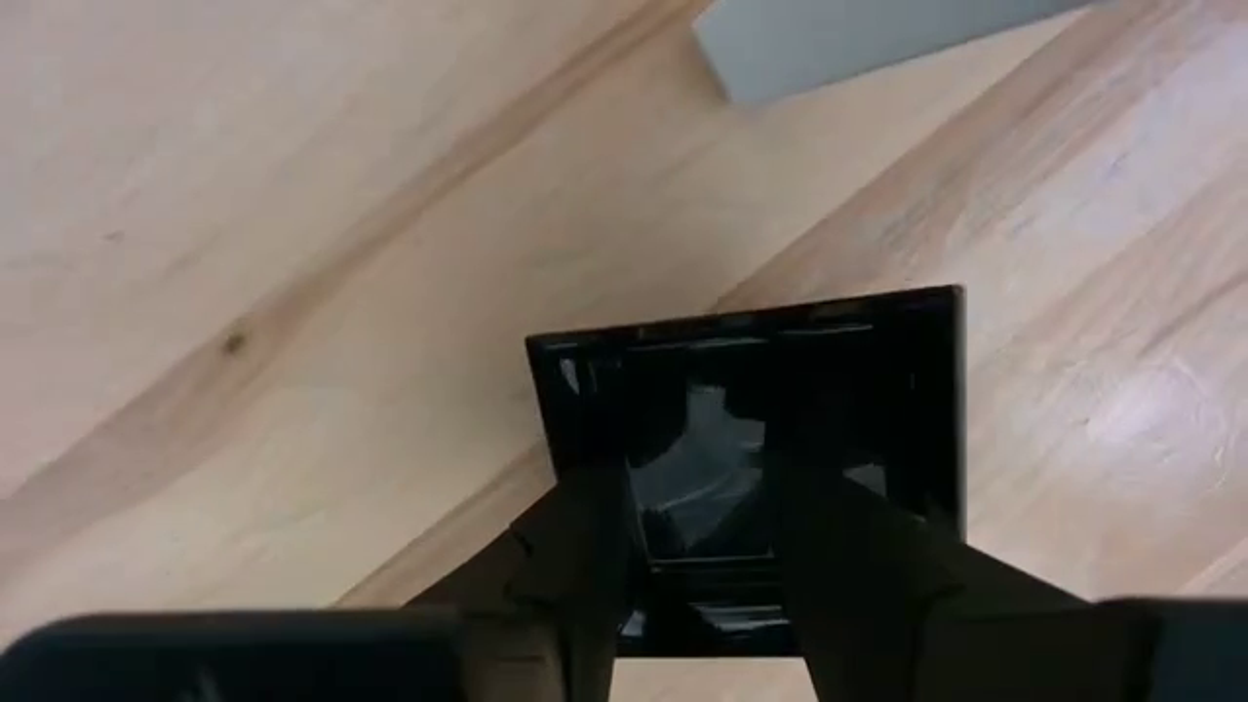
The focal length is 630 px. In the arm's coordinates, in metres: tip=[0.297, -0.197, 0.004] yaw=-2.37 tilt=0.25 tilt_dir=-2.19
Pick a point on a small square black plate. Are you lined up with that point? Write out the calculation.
Small square black plate: pixel (870, 398)
Going straight down, the gripper lands at: (687, 467)
Error right in the picture ≈ 0.023 m
Error up in the picture ≈ 0.017 m
Picture right, in the arm's axes = (cos(yaw), sin(yaw)) = (cos(-2.37), sin(-2.37)) = (-0.717, -0.697)
Picture up, in the arm's axes = (-sin(yaw), cos(yaw)) = (0.697, -0.717)
Move = error right * picture right + error up * picture up = 0.023 * (-0.717, -0.697) + 0.017 * (0.697, -0.717) = (-0.005, -0.028) m
Goal = tip + move = (0.297, -0.197) + (-0.005, -0.028) = (0.292, -0.225) m
Length of the move = sqrt((-0.005)^2 + (-0.028)^2) = 0.028 m
Lined up (within 0.02 m)? 0.028 >= 0.02, so no
